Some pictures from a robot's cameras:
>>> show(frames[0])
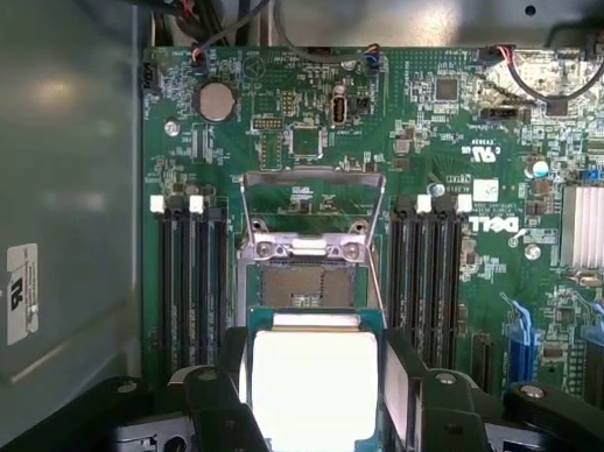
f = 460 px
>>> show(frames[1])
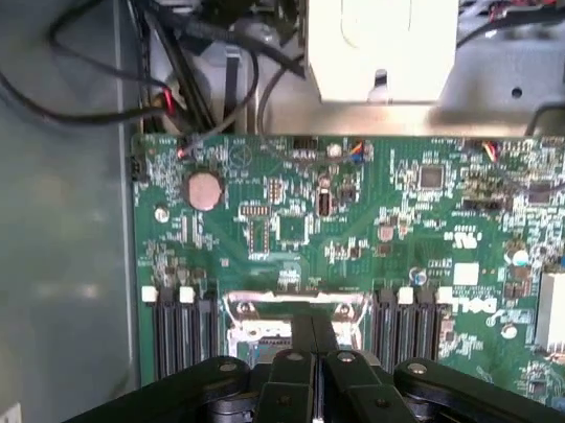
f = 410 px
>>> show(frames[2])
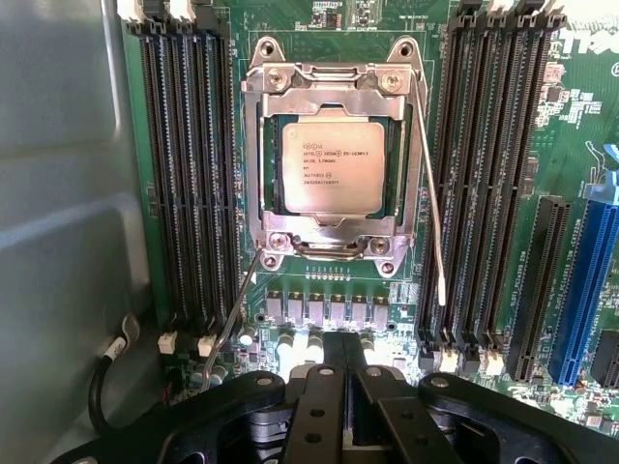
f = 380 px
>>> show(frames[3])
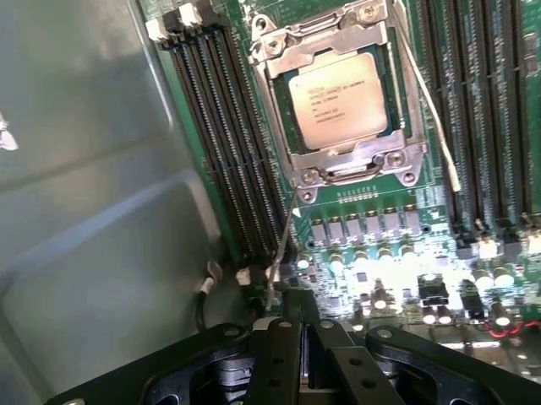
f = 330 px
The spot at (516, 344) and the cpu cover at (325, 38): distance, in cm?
The vector from the spot at (516, 344) to the cpu cover at (325, 38) has a length of 19 cm.
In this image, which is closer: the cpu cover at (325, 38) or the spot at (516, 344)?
Of the cpu cover at (325, 38) and the spot at (516, 344), the one in front from the camera's view is the cpu cover at (325, 38).
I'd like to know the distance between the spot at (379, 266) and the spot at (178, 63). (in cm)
Between the spot at (379, 266) and the spot at (178, 63), the distance is 16 cm.
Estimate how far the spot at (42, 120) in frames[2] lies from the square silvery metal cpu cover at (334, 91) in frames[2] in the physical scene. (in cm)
The vector from the square silvery metal cpu cover at (334, 91) in frames[2] to the spot at (42, 120) in frames[2] has a length of 10 cm.
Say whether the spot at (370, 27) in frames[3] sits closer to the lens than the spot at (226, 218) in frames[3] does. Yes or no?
Yes
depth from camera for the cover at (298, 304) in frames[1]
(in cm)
The photo places the cover at (298, 304) in frames[1] at a depth of 23 cm.
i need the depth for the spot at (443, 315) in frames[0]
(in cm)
From where the picture was taken, the spot at (443, 315) in frames[0] is about 25 cm away.
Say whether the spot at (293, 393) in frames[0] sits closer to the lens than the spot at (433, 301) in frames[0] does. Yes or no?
Yes
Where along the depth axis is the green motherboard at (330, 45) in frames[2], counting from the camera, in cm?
The camera sees the green motherboard at (330, 45) in frames[2] at a depth of 15 cm.
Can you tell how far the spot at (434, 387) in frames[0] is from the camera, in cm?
Looking through the camera, the spot at (434, 387) in frames[0] is about 10 cm away.
